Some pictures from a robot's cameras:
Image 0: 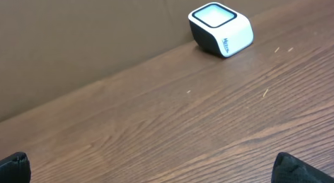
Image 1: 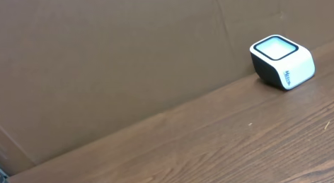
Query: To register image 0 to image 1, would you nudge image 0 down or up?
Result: Down.
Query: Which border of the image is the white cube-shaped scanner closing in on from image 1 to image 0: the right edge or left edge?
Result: Left edge.
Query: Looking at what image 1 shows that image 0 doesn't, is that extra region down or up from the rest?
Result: Up.
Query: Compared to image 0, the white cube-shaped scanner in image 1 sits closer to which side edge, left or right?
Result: Right.
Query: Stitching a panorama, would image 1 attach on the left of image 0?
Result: Yes.
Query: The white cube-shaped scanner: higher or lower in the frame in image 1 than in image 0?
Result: Lower.
